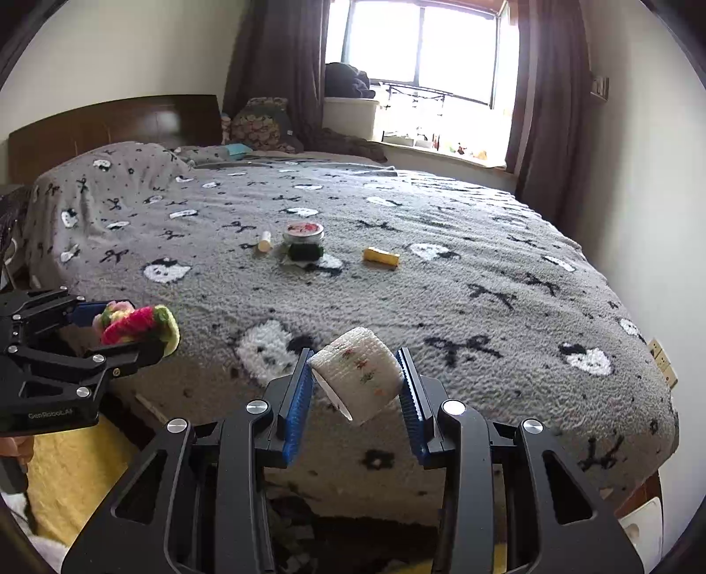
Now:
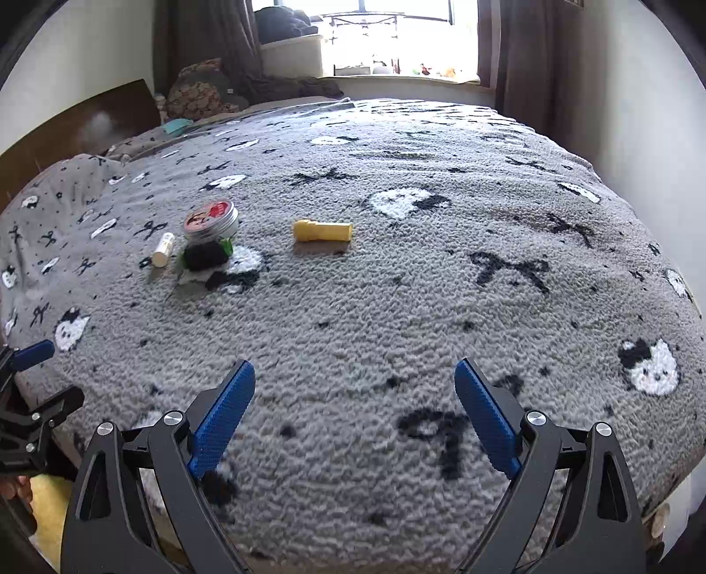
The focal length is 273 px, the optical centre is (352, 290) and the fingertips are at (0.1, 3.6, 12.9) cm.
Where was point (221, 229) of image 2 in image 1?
[313, 240]
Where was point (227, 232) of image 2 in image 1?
[319, 242]
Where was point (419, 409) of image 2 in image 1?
[435, 337]
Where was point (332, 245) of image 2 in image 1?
[386, 265]
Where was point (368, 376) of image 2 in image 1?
[408, 321]
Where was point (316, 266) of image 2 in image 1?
[377, 273]
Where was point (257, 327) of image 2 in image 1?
[343, 294]
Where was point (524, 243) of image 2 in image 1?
[503, 284]
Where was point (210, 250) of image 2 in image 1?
[311, 249]
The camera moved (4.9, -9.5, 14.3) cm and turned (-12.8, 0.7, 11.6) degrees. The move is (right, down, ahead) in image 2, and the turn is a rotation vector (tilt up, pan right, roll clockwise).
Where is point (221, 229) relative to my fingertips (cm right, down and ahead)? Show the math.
Same point in image 1: (313, 240)
Lens distortion: too large to triangulate
Estimated depth ≈ 26.3 cm
Right of the camera ≈ -14.0 cm
Down from the camera ≈ -6.5 cm
Offset = (right, down, depth) − fingertips = (-14.0, -6.5, 26.3) − (0.1, 3.6, 12.9) = (-14.1, -10.1, 13.4) cm
Between the fingers? no
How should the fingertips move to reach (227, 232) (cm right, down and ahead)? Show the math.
Same point in image 1: (319, 242)
Lens distortion: too large to triangulate
Estimated depth ≈ 27.1 cm
Right of the camera ≈ -13.7 cm
Down from the camera ≈ -6.4 cm
Offset = (right, down, depth) − fingertips = (-13.7, -6.4, 27.1) − (0.1, 3.6, 12.9) = (-13.8, -10.0, 14.2) cm
Between the fingers? no
